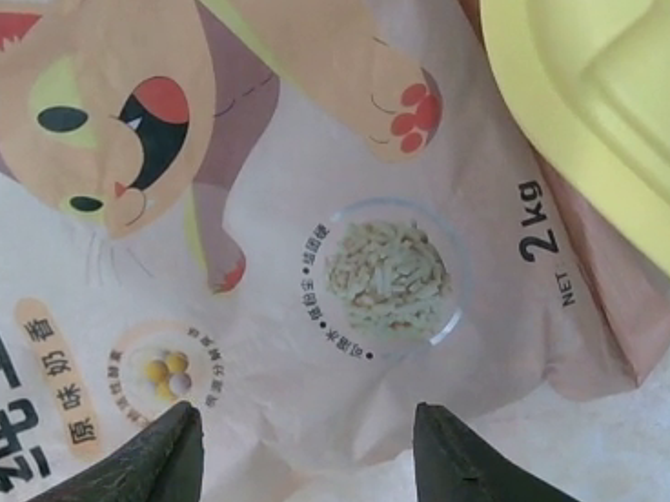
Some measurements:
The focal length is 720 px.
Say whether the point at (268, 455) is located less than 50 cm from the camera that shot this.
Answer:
yes
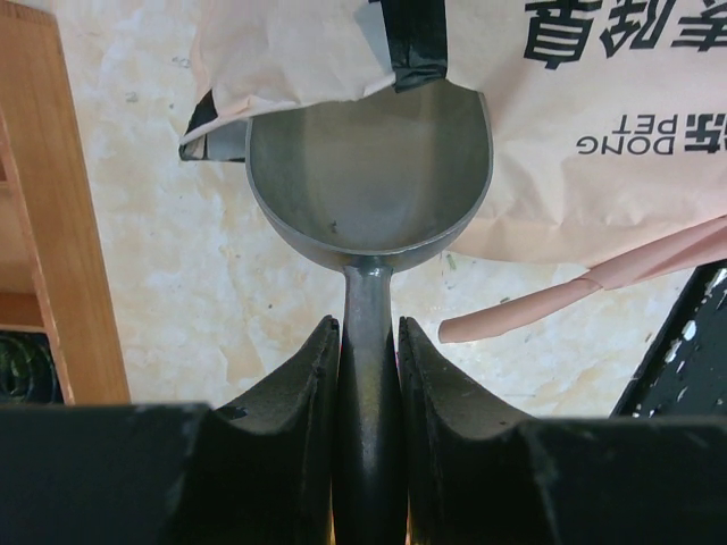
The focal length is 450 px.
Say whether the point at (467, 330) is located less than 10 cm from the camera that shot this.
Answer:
no
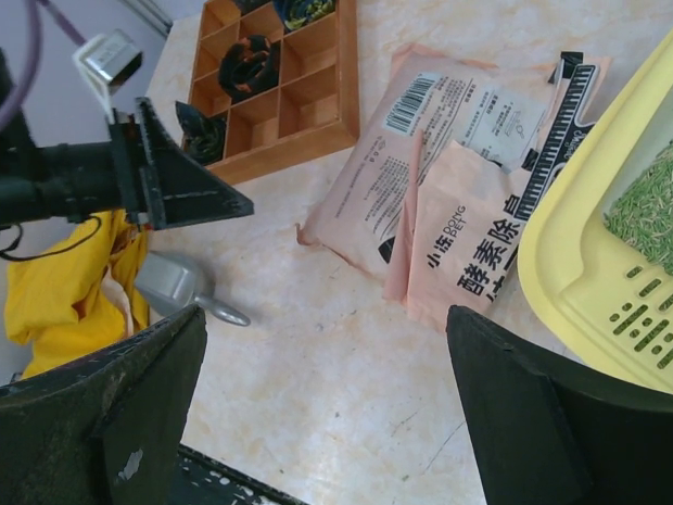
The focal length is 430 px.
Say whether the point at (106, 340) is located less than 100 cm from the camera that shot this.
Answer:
yes
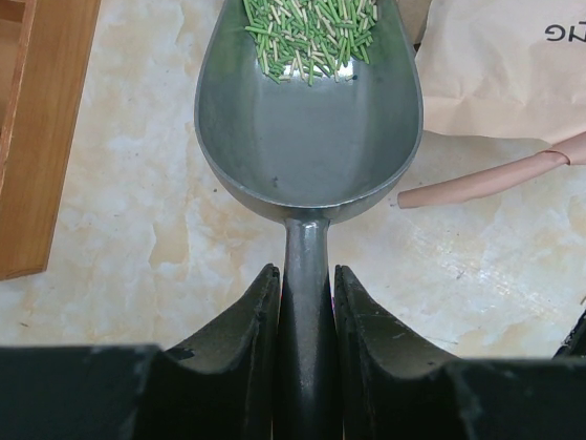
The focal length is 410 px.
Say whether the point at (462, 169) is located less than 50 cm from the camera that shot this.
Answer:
yes
